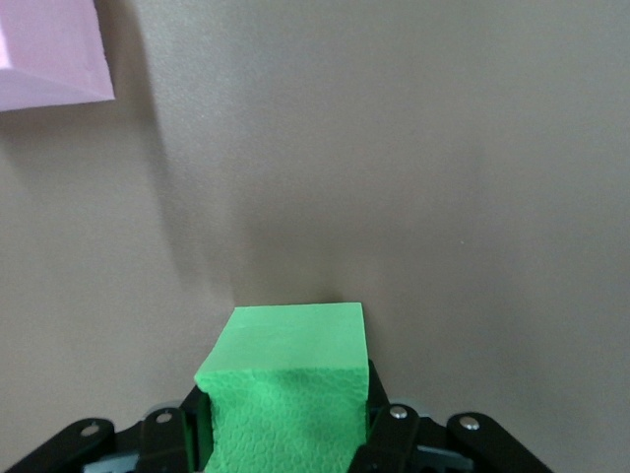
pixel (271,416) / the pink cube located at (49,50) distance:
14 cm
range to pixel (297,62):
16 cm
the pink cube located at (49,50) depth value:
12 cm
greater camera distance (pixel (271,416), pixel (130,458)):
pixel (271,416)
viewer distance to pixel (347,232):
18 cm
pixel (557,181) depth (from camera):
18 cm
distance camera to pixel (424,278):
18 cm
dist pixel (347,232) to pixel (297,62):
8 cm
